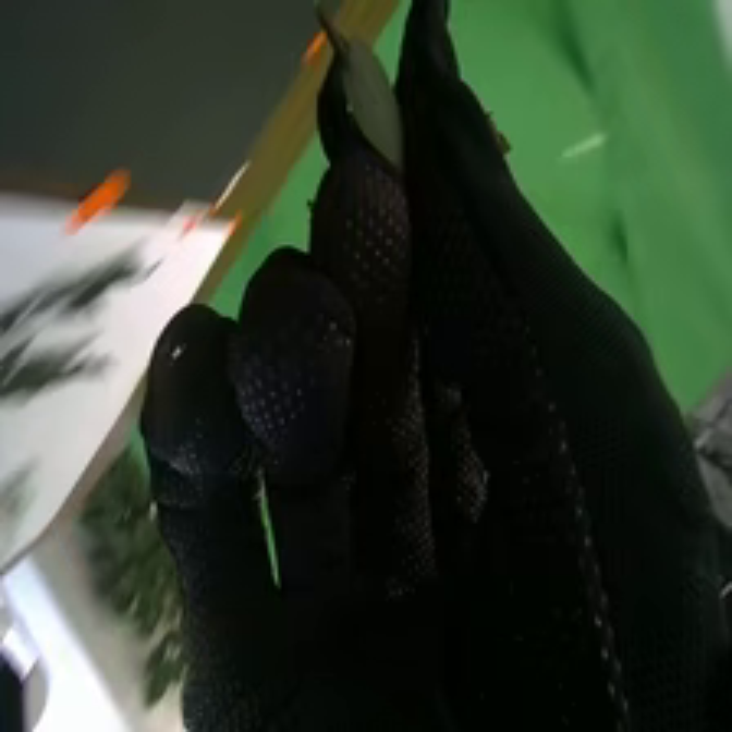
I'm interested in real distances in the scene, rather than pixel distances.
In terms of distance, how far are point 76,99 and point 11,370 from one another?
124 millimetres

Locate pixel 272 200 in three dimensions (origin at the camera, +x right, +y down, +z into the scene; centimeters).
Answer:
(-11.6, -10.9, 44.1)

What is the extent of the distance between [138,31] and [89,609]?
319.2cm

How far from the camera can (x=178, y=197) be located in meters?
0.255

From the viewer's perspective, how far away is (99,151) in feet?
0.574

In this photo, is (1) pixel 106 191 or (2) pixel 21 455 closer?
(1) pixel 106 191

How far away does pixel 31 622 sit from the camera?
7.658 ft

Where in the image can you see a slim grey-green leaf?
(370, 109)

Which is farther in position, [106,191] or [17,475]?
[17,475]

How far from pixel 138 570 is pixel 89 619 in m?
0.327

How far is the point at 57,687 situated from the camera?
7.726 ft

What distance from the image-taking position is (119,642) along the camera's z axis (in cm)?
260.2

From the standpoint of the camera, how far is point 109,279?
23.9 centimetres

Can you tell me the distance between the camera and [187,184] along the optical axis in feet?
0.837

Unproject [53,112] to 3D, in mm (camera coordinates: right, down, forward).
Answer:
(-126, -56, 146)

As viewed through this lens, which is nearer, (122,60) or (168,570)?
(122,60)

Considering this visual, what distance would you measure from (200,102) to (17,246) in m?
0.096

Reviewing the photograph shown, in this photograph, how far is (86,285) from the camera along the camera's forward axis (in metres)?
0.224
